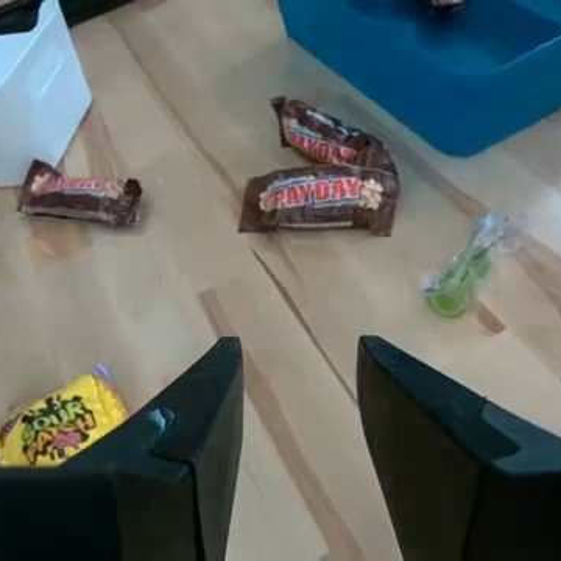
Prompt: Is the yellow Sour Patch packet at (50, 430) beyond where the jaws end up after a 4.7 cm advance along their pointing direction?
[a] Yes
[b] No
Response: a

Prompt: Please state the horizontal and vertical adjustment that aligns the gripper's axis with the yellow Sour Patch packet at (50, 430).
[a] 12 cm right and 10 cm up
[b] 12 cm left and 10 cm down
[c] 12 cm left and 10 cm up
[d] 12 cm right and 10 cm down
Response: b

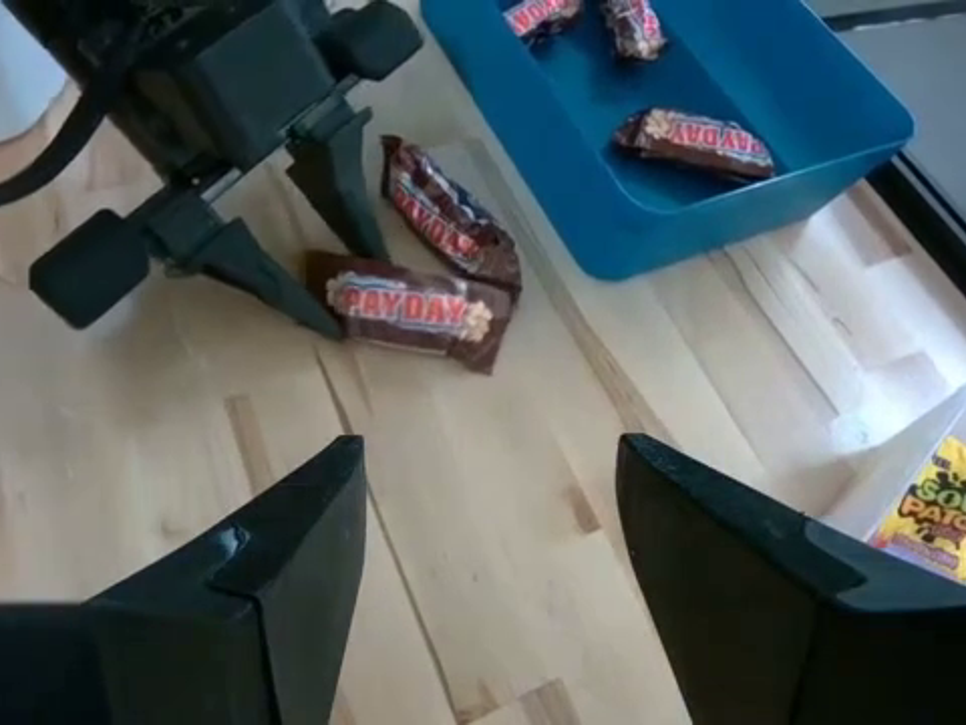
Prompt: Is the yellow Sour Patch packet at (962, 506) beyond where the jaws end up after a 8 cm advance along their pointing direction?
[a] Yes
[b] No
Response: a

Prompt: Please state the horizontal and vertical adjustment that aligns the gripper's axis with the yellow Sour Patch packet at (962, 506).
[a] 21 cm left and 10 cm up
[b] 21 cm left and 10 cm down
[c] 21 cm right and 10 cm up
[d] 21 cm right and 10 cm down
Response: d

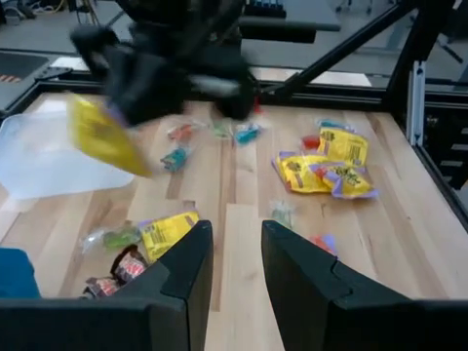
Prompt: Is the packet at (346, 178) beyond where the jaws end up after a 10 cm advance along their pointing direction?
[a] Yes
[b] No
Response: a

